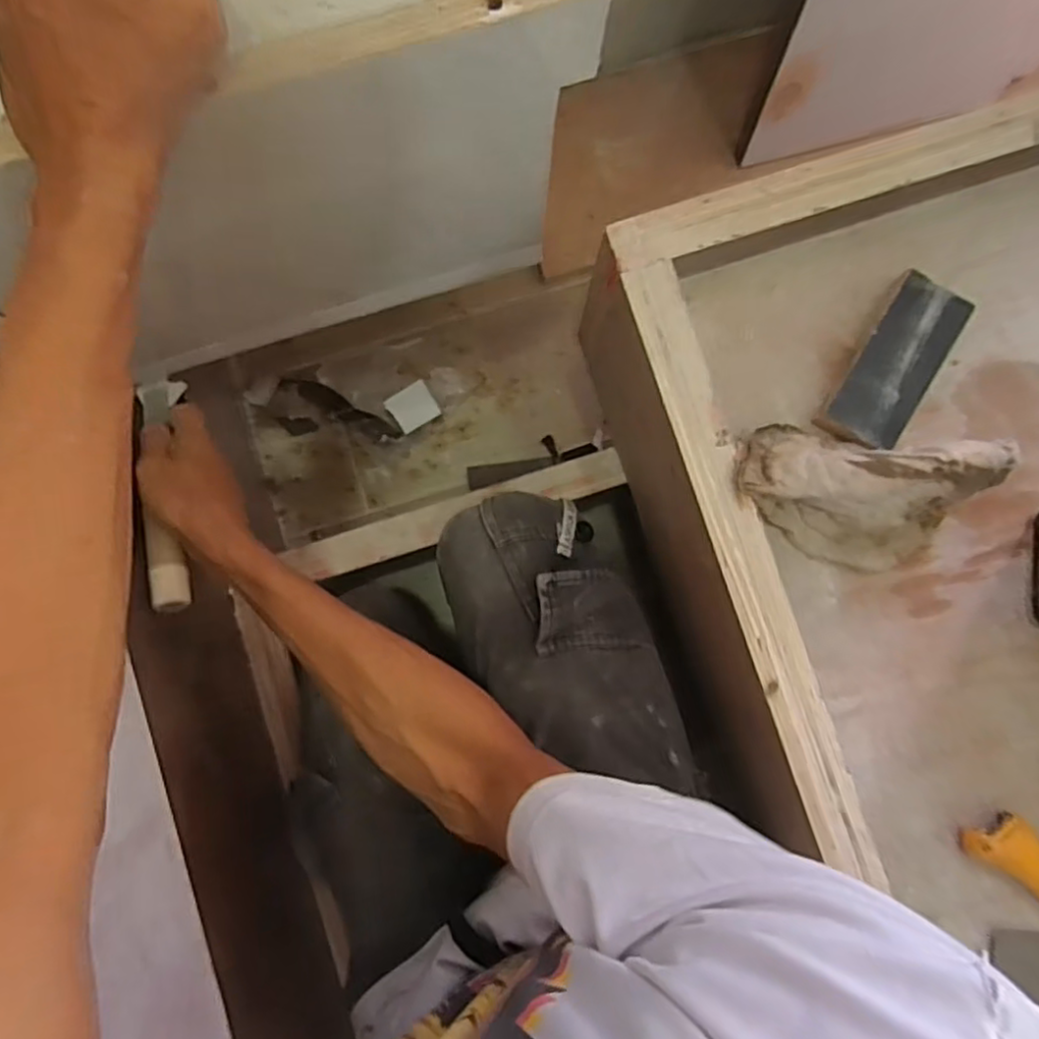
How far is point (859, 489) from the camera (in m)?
0.414
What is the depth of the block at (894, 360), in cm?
47.1
